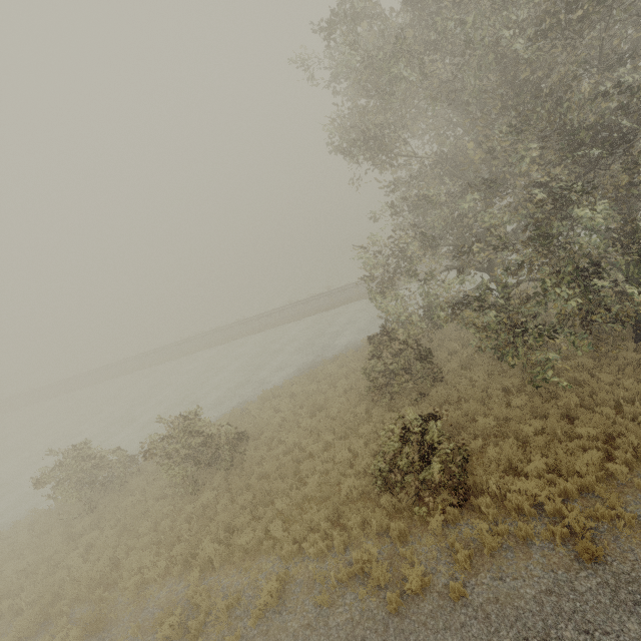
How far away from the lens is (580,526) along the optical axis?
694 centimetres

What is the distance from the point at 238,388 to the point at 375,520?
49.2 ft

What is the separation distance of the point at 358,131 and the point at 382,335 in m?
8.29

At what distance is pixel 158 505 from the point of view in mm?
12508

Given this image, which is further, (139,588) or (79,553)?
(79,553)

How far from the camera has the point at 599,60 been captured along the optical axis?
25.6ft

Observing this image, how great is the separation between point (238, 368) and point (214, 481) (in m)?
13.9

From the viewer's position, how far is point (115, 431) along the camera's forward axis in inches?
883

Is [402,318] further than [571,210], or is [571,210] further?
[402,318]

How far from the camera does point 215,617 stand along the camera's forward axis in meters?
7.92

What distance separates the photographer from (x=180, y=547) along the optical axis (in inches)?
392

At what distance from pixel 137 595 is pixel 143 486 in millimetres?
5192

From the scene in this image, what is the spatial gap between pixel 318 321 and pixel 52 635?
78.4 ft

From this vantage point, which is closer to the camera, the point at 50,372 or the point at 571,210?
the point at 571,210

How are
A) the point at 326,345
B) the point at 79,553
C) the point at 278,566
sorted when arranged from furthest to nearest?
1. the point at 326,345
2. the point at 79,553
3. the point at 278,566

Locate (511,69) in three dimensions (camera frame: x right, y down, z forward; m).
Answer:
(5.00, -6.58, 8.41)

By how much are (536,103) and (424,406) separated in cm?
997

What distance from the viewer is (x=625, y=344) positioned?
11.5 m

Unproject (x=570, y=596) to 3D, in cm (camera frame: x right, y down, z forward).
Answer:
(471, 520, 604)

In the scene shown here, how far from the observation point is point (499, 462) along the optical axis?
923 centimetres

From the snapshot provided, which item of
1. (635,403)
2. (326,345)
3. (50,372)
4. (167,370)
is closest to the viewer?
(635,403)

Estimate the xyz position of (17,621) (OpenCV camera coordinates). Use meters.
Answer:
(-8.98, 8.92, 9.50)
